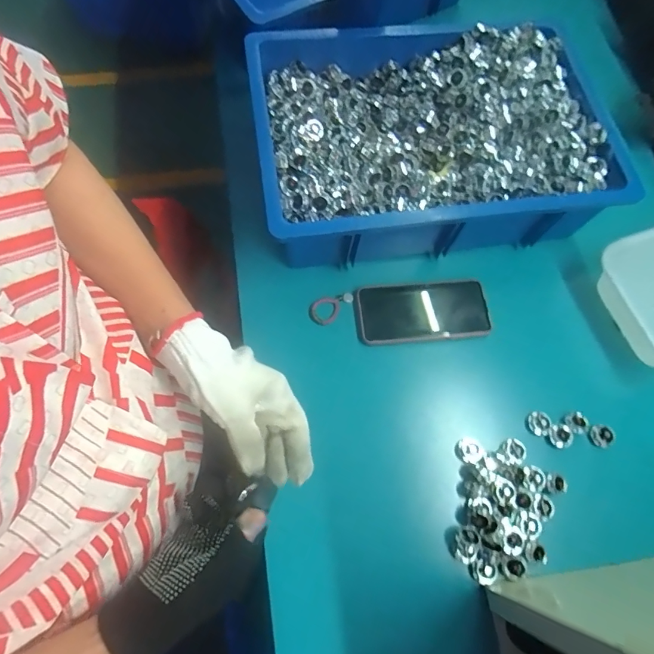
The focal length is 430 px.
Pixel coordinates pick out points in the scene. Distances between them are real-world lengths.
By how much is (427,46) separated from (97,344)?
0.624 m

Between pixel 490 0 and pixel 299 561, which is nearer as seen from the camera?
pixel 299 561

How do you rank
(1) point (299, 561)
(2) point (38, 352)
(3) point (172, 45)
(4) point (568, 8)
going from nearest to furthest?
(2) point (38, 352), (1) point (299, 561), (4) point (568, 8), (3) point (172, 45)

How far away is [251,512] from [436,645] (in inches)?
11.85

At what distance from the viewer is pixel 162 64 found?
1.711 meters

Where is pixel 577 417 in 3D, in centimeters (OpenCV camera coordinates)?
(31.3, 11.3, 53.6)

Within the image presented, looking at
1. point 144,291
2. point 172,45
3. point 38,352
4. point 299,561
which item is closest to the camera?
point 38,352

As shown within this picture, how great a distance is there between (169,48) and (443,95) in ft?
5.015

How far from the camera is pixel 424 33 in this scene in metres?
0.632

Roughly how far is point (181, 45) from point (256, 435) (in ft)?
5.973

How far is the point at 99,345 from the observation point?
30.4cm

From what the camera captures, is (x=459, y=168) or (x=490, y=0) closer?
(x=459, y=168)

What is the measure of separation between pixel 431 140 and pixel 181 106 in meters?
1.531

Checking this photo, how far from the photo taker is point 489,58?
2.032 ft

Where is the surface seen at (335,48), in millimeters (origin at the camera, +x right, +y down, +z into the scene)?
(12, -395, 610)

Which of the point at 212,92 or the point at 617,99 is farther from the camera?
the point at 212,92

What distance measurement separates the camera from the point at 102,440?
28.8cm

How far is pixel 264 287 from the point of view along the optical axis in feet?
2.120

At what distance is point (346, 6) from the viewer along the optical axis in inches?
25.01

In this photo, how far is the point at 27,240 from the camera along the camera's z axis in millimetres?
223

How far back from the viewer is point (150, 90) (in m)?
1.769

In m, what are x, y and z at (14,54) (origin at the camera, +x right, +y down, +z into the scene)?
(-0.219, -0.190, 0.300)

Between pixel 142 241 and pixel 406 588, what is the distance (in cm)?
45.4
